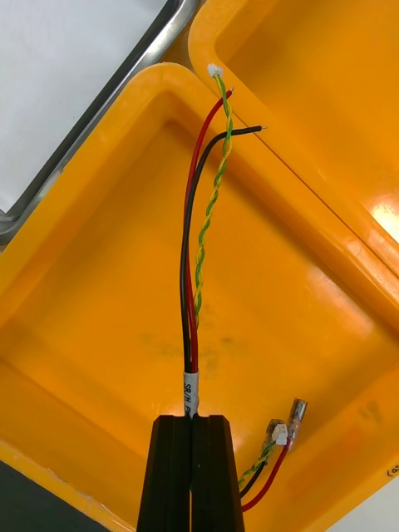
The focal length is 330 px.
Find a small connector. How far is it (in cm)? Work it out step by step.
Pixel: (280, 433)
Edges: (280, 423), (280, 445)
Span in the image = 445 - 423 = 22 px
Physical span ~ 2.3 cm
Depth = focal length * physical span / span in the image = 330 * 2.3 / 22 = 34.5 cm
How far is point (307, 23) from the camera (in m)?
0.24
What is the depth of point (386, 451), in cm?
26.7
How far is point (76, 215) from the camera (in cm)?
23.9
